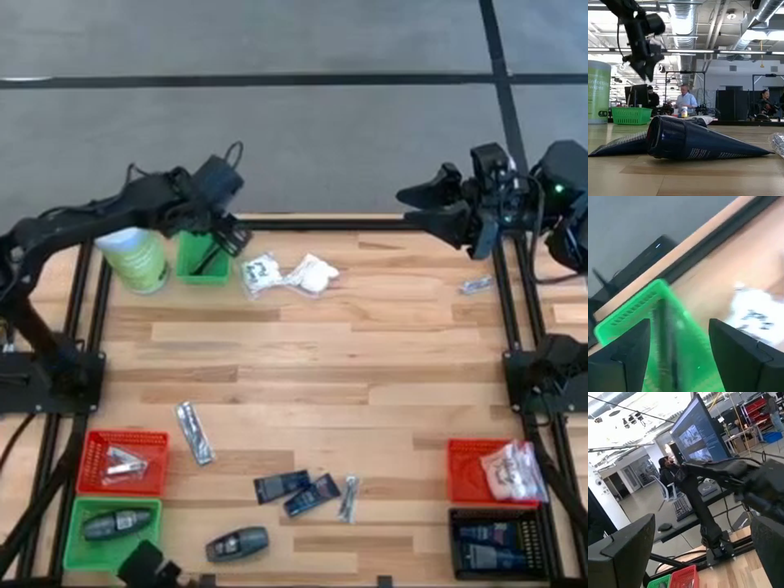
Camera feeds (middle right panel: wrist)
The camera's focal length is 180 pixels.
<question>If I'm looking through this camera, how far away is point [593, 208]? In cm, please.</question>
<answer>131.4 centimetres</answer>
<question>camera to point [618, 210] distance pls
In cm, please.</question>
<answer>128.3 centimetres</answer>
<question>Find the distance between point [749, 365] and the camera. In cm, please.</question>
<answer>6.6 centimetres</answer>
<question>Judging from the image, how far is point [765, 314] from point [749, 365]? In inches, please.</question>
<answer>7.0 inches</answer>
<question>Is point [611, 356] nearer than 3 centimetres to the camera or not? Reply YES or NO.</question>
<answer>NO</answer>
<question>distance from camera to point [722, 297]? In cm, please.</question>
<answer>26.8 centimetres</answer>
